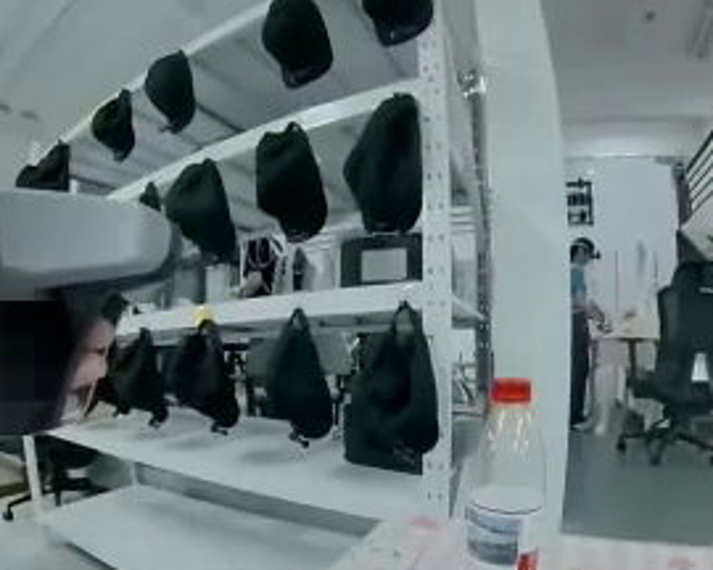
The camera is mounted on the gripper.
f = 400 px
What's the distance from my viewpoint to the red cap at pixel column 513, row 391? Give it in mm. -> 287 millimeters
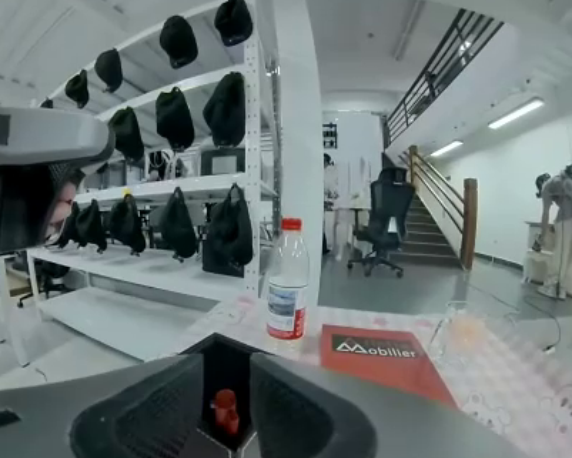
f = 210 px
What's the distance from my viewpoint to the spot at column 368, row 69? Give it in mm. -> 4912 millimeters
